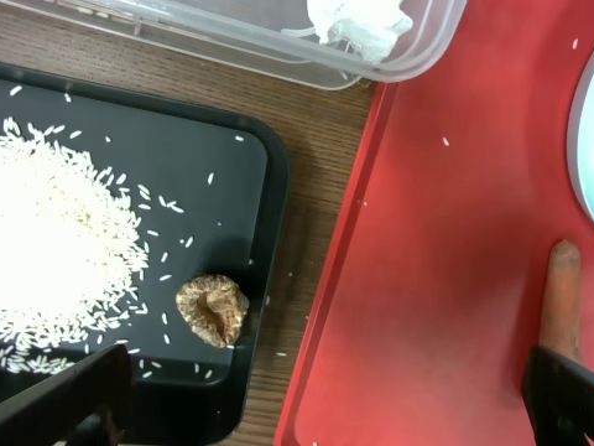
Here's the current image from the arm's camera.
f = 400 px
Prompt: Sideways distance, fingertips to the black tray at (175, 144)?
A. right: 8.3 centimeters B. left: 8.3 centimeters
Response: B

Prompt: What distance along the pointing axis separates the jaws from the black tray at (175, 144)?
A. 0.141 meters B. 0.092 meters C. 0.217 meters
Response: A

